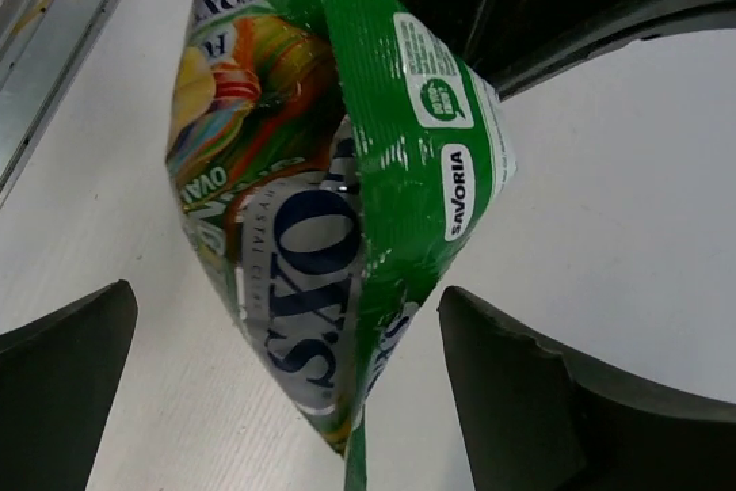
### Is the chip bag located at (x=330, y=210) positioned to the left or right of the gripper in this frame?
Compared with the jaws, the chip bag is off to the right.

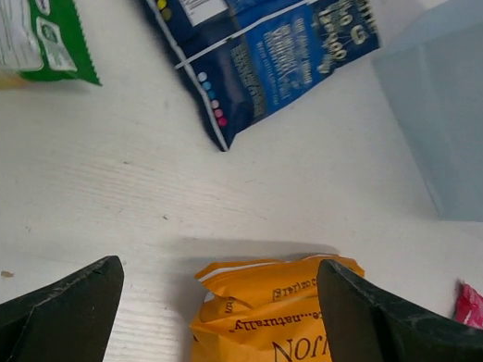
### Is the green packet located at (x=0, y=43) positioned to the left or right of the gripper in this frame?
Compared with the jaws, the green packet located at (x=0, y=43) is off to the left.

